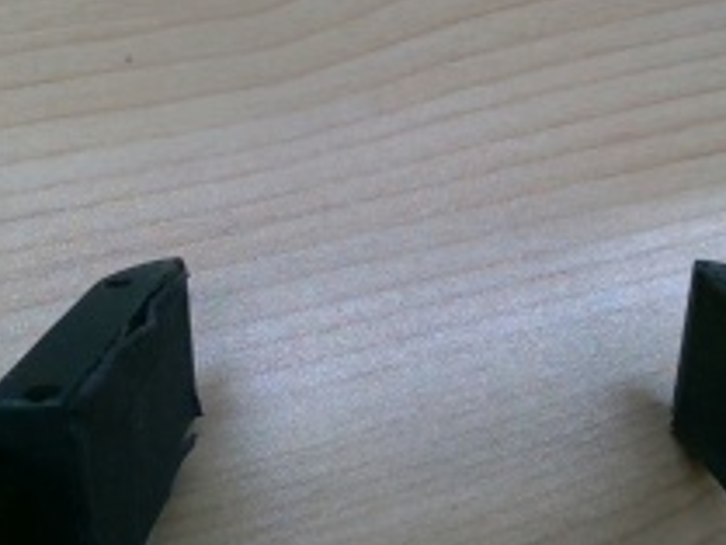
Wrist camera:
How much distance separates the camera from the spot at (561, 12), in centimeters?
Roughly 14.5 centimeters from the viewpoint.
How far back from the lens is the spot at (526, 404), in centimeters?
About 10.7 centimeters from the camera.
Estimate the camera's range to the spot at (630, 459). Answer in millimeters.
About 103 millimeters from the camera.
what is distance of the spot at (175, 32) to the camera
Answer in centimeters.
14.3 centimeters or so.
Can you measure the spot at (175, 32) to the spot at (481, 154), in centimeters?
Approximately 6.3 centimeters.
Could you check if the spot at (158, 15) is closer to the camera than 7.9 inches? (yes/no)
yes
